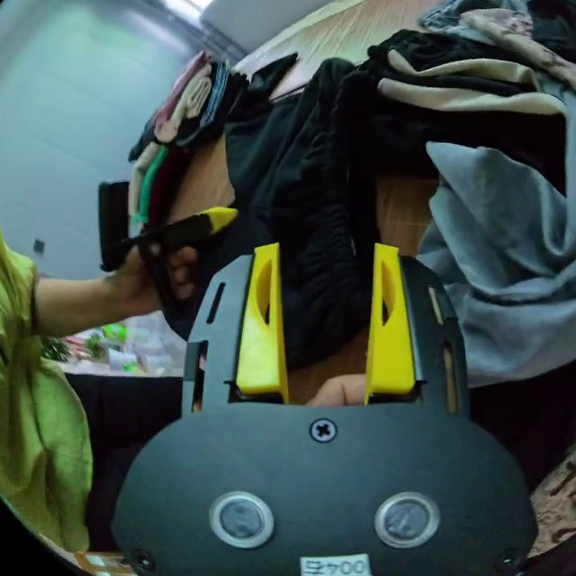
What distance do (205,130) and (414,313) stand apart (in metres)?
0.901

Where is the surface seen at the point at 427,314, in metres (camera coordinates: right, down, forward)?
(0.050, 0.011, 0.073)

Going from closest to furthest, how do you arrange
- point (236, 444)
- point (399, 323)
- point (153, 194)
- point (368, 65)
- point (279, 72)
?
point (236, 444), point (399, 323), point (368, 65), point (279, 72), point (153, 194)

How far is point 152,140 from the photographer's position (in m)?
0.775

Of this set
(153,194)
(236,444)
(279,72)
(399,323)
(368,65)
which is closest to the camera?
(236,444)

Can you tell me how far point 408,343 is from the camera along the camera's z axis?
0.069 meters

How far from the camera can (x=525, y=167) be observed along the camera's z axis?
0.074 m

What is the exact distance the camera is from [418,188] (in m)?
0.194

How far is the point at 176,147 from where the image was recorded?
81.9 centimetres

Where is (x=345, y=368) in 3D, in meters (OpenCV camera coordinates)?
(0.055, 0.082, 0.222)

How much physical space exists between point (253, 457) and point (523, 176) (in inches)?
7.08

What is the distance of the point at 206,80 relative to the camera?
0.588 metres

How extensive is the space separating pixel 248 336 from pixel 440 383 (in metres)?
0.064

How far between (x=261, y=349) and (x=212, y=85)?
3.144 feet

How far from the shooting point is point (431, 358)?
2.48 inches

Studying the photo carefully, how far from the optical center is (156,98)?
4.479ft

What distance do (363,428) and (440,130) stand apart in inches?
9.80

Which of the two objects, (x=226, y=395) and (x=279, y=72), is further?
(x=279, y=72)

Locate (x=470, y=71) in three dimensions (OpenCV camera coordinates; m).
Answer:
(0.158, -0.195, 0.102)

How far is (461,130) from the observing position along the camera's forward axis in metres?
0.137

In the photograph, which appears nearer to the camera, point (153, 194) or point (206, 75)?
point (206, 75)

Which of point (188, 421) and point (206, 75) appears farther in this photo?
point (206, 75)
